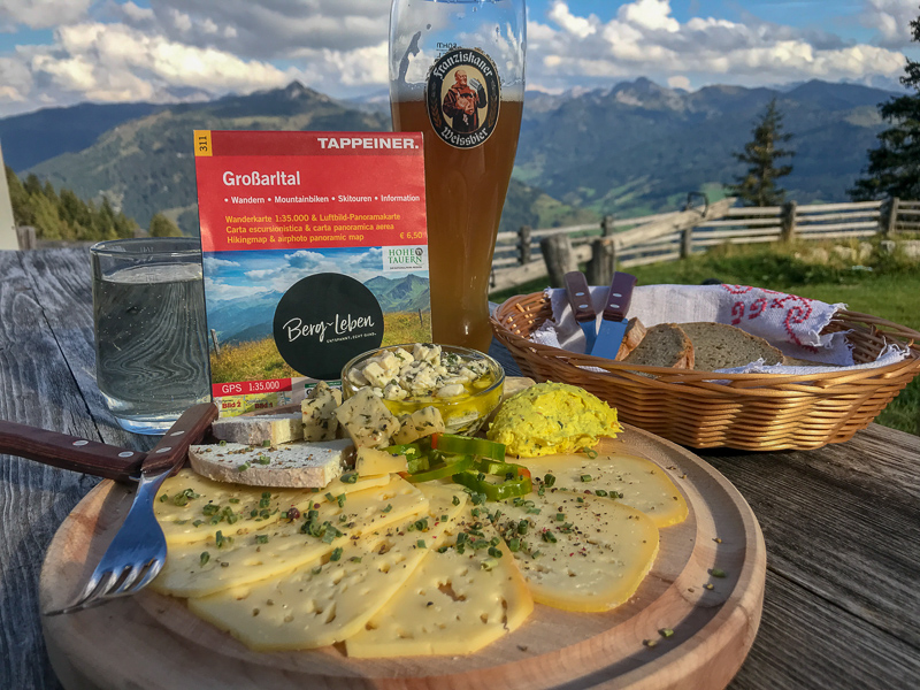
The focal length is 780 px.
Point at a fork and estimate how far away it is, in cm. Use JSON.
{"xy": [142, 522], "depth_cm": 29.2}
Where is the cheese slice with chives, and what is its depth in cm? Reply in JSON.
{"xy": [331, 584], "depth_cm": 27.2}
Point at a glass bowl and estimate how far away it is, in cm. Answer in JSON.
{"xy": [450, 407], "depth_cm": 35.8}
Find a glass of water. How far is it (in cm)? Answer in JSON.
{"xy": [150, 329], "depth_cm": 39.3}
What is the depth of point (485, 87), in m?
0.43
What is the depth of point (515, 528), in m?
0.31
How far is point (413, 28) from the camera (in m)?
0.43
